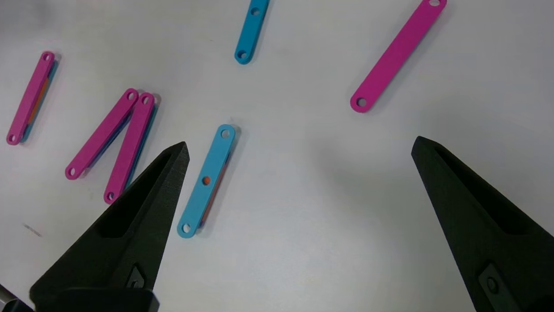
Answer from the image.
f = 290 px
Range to the point at (245, 180)? Report lengths in cm. Answer in JSON. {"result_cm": 29.0}
Give me the depth of the point at (363, 9). Report lengths in cm. Answer in JSON. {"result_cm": 29.1}
How far is the point at (209, 14) from where the picture was taken? Report lengths in cm. Answer in JSON. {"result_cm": 33.8}
